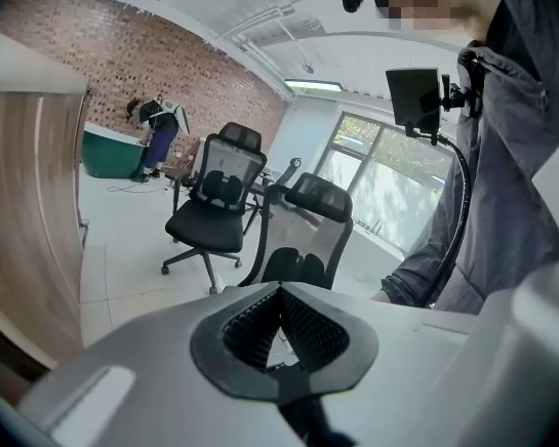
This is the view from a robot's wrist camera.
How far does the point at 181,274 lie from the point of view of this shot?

107.1 centimetres

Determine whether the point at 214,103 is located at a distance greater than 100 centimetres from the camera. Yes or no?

Yes

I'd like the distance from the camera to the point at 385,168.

259.6 centimetres

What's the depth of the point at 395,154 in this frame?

244.5 centimetres

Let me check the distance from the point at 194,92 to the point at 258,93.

145.2 centimetres

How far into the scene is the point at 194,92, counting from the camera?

190.1 centimetres

